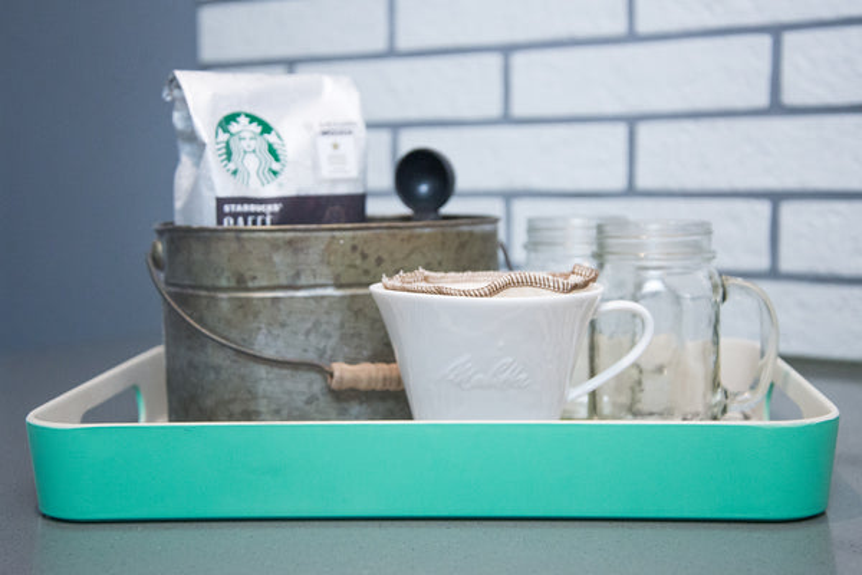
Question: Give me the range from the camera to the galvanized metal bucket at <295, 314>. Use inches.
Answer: It's about 30.9 in away.

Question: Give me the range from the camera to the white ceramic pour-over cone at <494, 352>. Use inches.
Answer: It's about 28.0 in away.

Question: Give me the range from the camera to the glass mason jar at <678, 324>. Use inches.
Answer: It's about 33.0 in away.

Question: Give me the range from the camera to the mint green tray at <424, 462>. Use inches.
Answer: It's about 27.4 in away.

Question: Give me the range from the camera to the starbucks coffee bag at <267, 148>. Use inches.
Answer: It's about 32.5 in away.

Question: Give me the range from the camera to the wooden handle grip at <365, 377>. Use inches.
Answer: It's about 30.5 in away.

